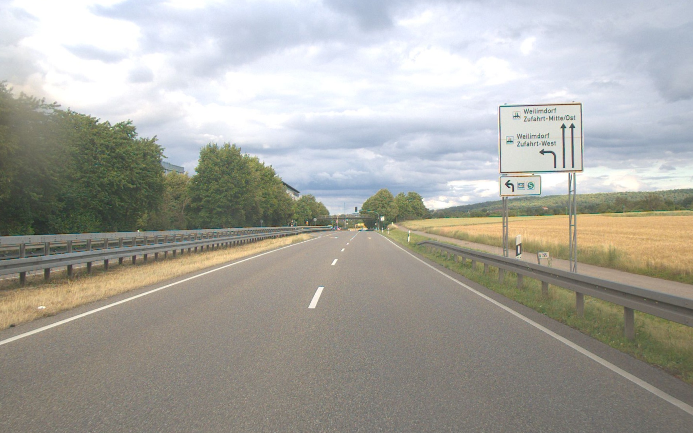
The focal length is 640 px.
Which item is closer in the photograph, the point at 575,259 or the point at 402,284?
the point at 402,284

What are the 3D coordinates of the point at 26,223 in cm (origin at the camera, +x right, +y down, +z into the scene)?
(-1940, 39, 3905)

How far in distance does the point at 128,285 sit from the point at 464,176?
10562 millimetres

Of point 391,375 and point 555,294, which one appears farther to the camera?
point 555,294

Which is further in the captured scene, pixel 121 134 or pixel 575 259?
pixel 121 134

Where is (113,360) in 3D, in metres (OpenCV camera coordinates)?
(-2.54, 1.50, 7.02)

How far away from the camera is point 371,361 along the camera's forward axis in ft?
23.2

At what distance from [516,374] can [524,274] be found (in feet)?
29.9

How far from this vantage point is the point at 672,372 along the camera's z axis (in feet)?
21.8

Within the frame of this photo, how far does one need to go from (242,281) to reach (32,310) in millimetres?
6735

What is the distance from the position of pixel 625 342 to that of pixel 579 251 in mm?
31701

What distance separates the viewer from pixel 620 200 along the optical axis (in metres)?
18.7

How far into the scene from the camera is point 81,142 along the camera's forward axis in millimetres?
41334

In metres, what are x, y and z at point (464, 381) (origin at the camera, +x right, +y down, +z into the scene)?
(1.14, 1.52, 6.19)

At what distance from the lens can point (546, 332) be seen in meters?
8.98

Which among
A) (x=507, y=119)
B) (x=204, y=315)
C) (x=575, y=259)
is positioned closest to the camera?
(x=204, y=315)

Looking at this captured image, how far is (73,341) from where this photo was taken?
320 inches

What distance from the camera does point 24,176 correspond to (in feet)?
121

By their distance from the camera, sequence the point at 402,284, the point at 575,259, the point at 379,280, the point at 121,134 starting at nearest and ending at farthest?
the point at 402,284
the point at 379,280
the point at 575,259
the point at 121,134

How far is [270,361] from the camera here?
706 centimetres

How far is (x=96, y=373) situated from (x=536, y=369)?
4.49 meters

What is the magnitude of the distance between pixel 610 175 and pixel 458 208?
452 cm

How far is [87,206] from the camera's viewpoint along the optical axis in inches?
1962
